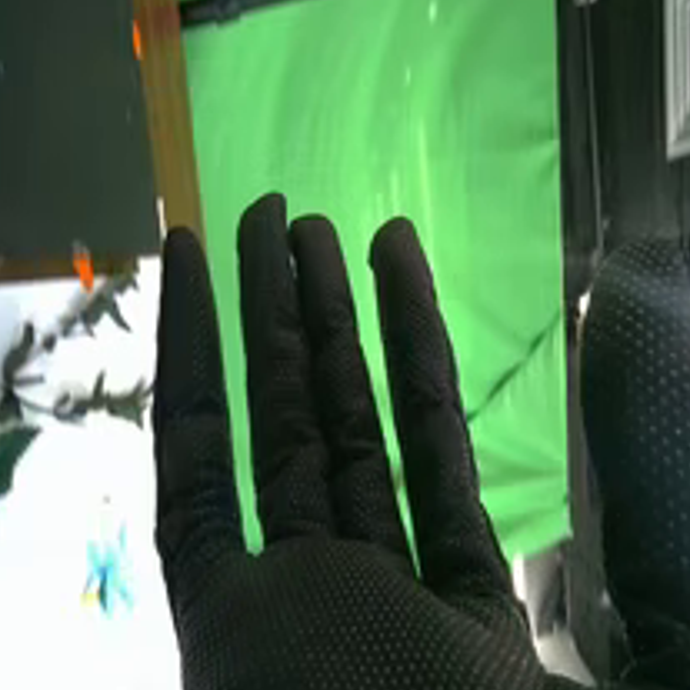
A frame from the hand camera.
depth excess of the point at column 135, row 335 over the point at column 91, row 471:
54 millimeters.
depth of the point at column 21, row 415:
199 millimeters.
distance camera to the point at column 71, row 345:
233 millimeters.
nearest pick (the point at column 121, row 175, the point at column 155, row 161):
The point at column 121, row 175.
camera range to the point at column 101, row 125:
275 millimeters.
